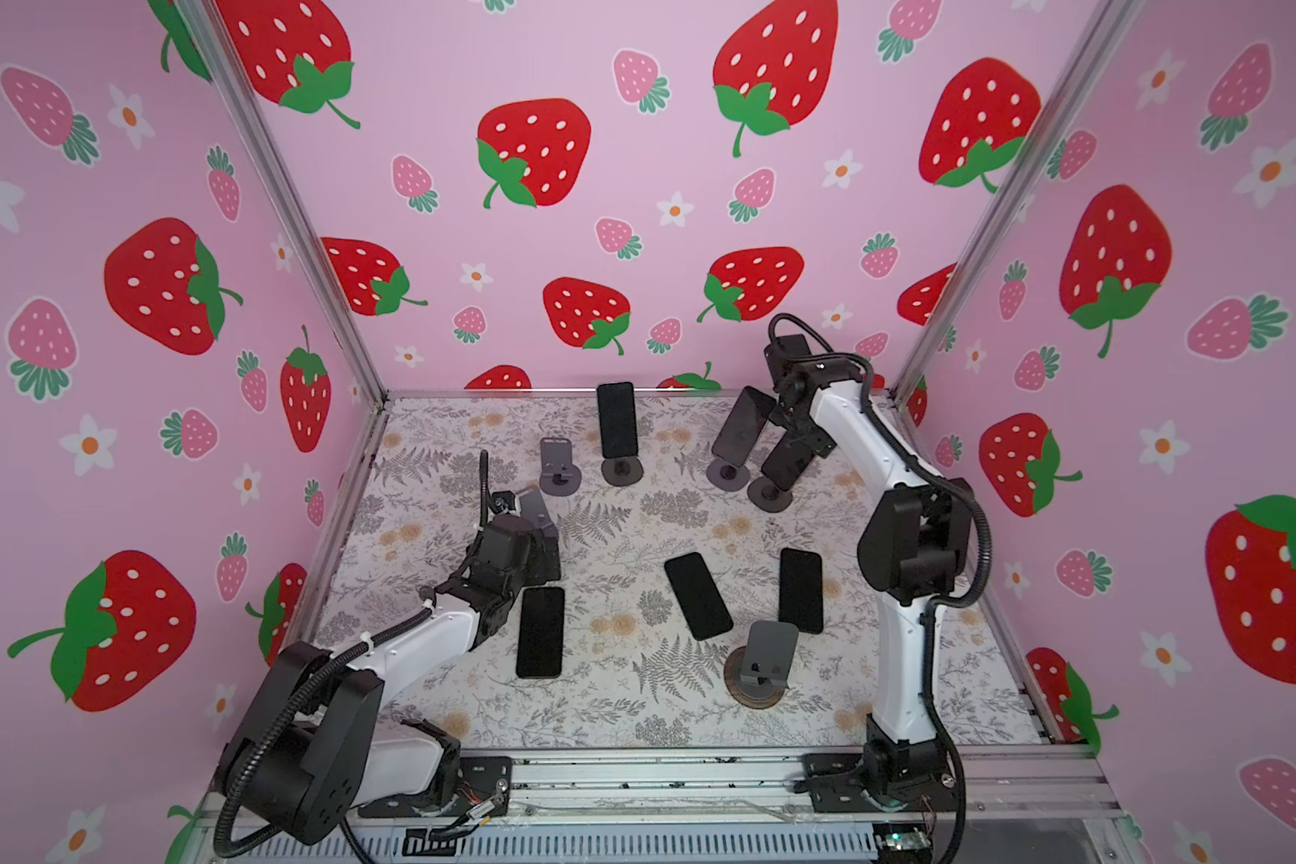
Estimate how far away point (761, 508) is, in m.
1.04
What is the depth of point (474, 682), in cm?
84.8
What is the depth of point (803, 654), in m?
0.87
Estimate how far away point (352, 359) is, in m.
1.16
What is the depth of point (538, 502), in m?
0.95
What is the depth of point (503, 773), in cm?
76.3
